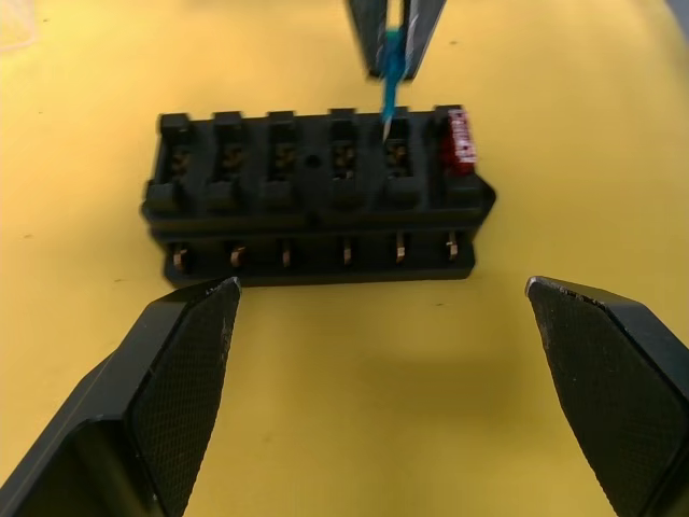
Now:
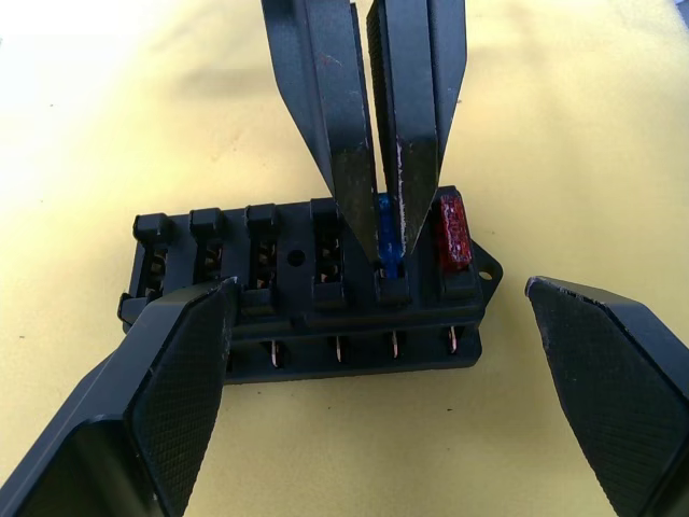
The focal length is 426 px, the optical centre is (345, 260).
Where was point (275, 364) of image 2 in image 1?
[285, 265]
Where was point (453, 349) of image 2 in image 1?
[452, 256]
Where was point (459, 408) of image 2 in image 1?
[456, 316]
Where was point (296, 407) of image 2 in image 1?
[303, 311]
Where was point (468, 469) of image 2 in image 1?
[463, 367]
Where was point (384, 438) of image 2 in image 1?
[386, 340]
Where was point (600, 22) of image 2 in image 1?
out of view
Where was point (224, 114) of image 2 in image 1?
[234, 39]
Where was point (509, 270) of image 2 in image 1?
[507, 198]
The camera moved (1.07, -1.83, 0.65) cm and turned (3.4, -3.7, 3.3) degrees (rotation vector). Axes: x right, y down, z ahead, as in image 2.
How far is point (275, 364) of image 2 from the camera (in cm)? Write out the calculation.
In image 1: (285, 265)
Lens distortion: small
Corrected for the turn = (285, 265) rotated by (-3.4, 3.7, -3.3) degrees = (314, 293)
Disparity in y = 293 − 364 = -71 px
Pixels from centre = 293 − 260 = 33 px
Depth = (focal length × move down − pixels from centre × move ahead) ÷ disparity = (426 × (-1.83) − 33 × 0.65) ÷ (-71) = (-779.58 − 21.45) ÷ (-71) = -801.03 ÷ (-71) = 11.3 cm
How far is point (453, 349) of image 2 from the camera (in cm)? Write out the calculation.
In image 1: (452, 256)
Lens distortion: small
Corrected for the turn = (452, 256) rotated by (-3.4, 3.7, -3.3) degrees = (482, 274)
Disparity in y = 274 − 349 = -75 px
Pixels from centre = 274 − 260 = 14 px
Depth = (focal length × move down − pixels from centre × move ahead) ÷ disparity = (426 × (-1.83) − 14 × 0.65) ÷ (-75) = (-779.58 − 9.1) ÷ (-75) = -788.68 ÷ (-75) = 10.5 cm
